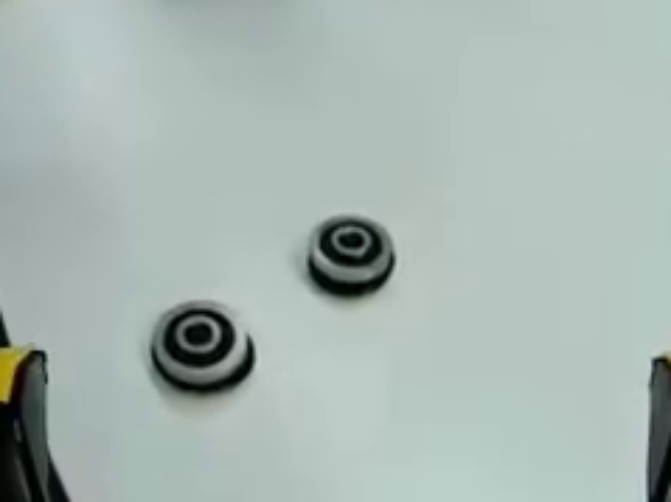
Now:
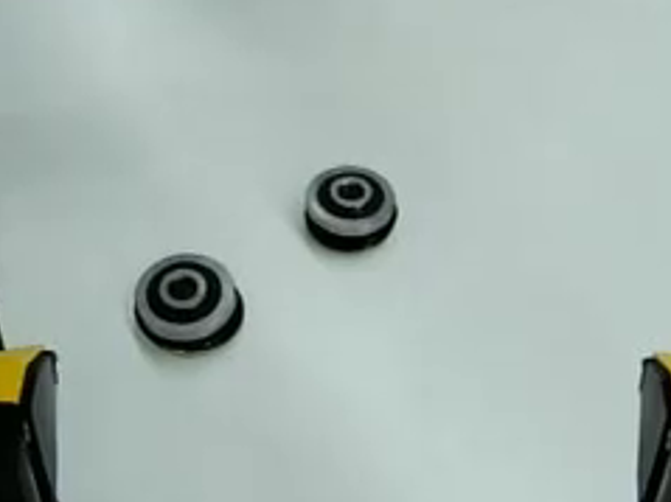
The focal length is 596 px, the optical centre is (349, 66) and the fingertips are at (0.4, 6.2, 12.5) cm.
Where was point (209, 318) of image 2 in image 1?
[223, 363]
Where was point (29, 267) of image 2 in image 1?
[43, 308]
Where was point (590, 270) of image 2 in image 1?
[580, 308]
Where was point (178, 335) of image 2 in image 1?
[194, 377]
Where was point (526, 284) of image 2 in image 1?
[519, 323]
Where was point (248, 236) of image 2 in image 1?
[253, 282]
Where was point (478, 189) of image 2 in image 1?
[471, 233]
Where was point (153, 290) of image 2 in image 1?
[169, 335]
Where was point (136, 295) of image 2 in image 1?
[153, 339]
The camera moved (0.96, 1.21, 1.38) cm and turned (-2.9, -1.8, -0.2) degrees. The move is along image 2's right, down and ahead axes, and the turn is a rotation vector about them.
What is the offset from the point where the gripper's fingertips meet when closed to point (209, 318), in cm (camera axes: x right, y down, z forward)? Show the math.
In image 1: (223, 363)
Lens distortion: significant, but it mostly cancels in the depth
With the camera's turn undone = (223, 363) rotated by (2.9, 1.8, 0.2) degrees = (244, 324)
Shift in x = 244 - 209 = 35 px
Pixels from centre = 244 - 349 = -105 px
Depth = (focal length * move right - pixels from centre * move ahead) / shift = (596 * 0.96 - (-105) * 1.38) / 35 = (572.16 - (-144.9)) / 35 = 717.06 / 35 = 20.5 cm
Right of the camera ≈ -5.2 cm
Down from the camera ≈ 9.5 cm
Offset = (right, down, depth) - fingertips = (-5.2, 9.5, 20.5) - (0.4, 6.2, 12.5) = (-5.6, 3.3, 8.0) cm
If I closed now, would that point be between the fingertips? no
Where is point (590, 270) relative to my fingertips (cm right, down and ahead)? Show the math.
In image 1: (580, 308)
Lens distortion: too large to triangulate
Depth ≈ 26.2 cm
Right of the camera ≈ 11.8 cm
Down from the camera ≈ 10.0 cm
Offset = (right, down, depth) - fingertips = (11.8, 10.0, 26.2) - (0.4, 6.2, 12.5) = (11.4, 3.8, 13.7) cm
If I closed now, would that point be between the fingertips? no
